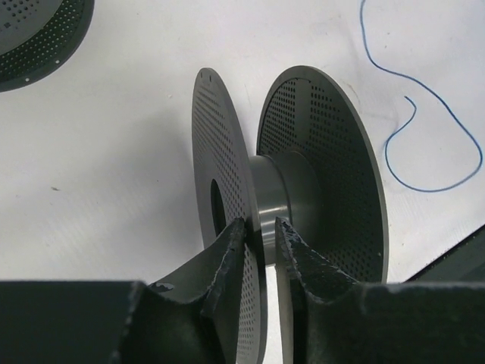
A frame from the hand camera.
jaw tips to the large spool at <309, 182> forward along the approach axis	0.048 meters
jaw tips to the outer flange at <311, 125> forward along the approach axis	0.077 meters
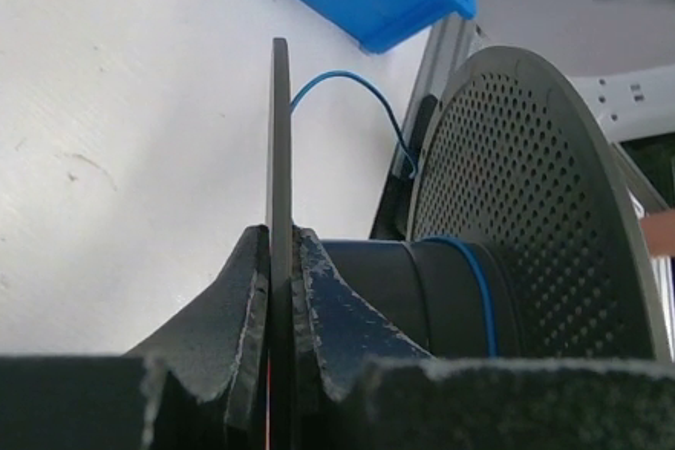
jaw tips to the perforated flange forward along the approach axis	0.032 meters
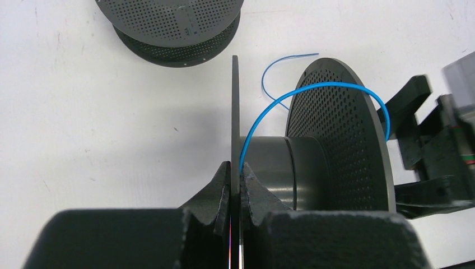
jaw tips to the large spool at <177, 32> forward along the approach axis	0.211 meters
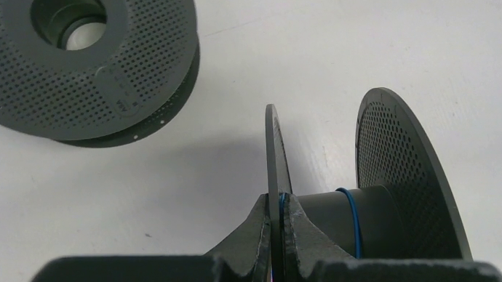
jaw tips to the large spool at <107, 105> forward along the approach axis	0.114 meters
